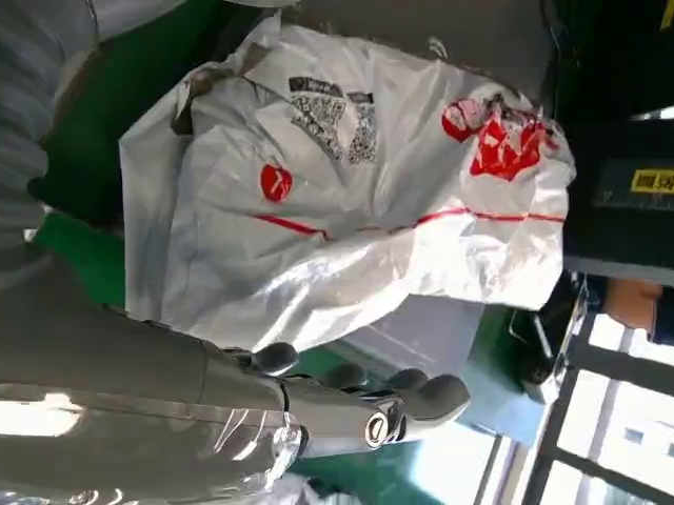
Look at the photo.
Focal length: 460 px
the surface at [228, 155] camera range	7.4 in
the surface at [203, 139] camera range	7.4 in
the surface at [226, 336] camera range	7.6 in
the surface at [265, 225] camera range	7.3 in
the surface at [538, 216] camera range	11.3 in
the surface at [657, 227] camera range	13.0 in
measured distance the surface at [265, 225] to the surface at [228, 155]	1.3 in
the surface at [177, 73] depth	9.1 in
